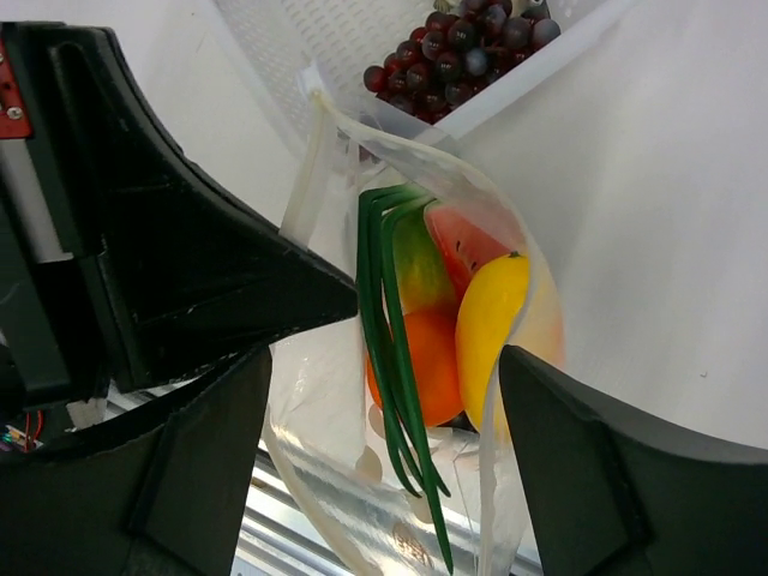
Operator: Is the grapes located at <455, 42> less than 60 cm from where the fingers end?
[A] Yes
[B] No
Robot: A
